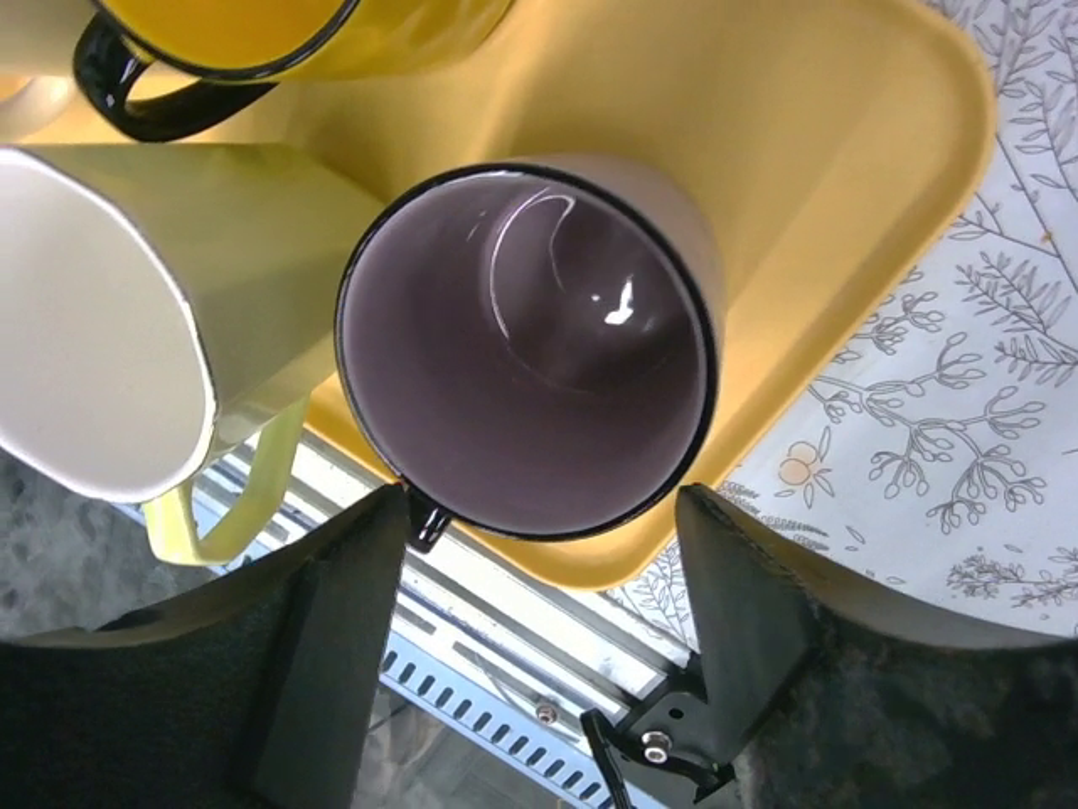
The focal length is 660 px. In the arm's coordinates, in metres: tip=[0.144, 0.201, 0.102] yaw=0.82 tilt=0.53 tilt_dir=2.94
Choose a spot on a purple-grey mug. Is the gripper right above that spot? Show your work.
Purple-grey mug: at (533, 302)
Going straight down, the gripper lands at: (615, 370)
Error right in the image: about -0.029 m
Error up in the image: about 0.021 m
Image right, in the arm's axes = (cos(yaw), sin(yaw)) = (cos(0.82), sin(0.82)) = (0.682, 0.731)
Image up, in the arm's axes = (-sin(yaw), cos(yaw)) = (-0.731, 0.682)
Move = error right * image right + error up * image up = -0.029 * (0.682, 0.731) + 0.021 * (-0.731, 0.682) = (-0.035, -0.007) m
Target = tip + move = (0.144, 0.201) + (-0.035, -0.007) = (0.109, 0.194) m
Distance to move = sqrt((-0.035)^2 + (-0.007)^2) = 0.036 m
Lined up (within 0.02 m)? 0.036 >= 0.02, so no
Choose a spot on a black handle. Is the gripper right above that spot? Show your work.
Black handle: at (106, 68)
Going straight down, the gripper lands at: (615, 370)
Error right in the image: about -0.114 m
Error up in the image: about 0.090 m
Image right, in the arm's axes = (cos(yaw), sin(yaw)) = (cos(0.82), sin(0.82)) = (0.682, 0.731)
Image up, in the arm's axes = (-sin(yaw), cos(yaw)) = (-0.731, 0.682)
Move = error right * image right + error up * image up = -0.114 * (0.682, 0.731) + 0.090 * (-0.731, 0.682) = (-0.144, -0.022) m
Target = tip + move = (0.144, 0.201) + (-0.144, -0.022) = (0.000, 0.179) m
Distance to move = sqrt((-0.144)^2 + (-0.022)^2) = 0.146 m
Lined up (within 0.02 m)? 0.146 >= 0.02, so no
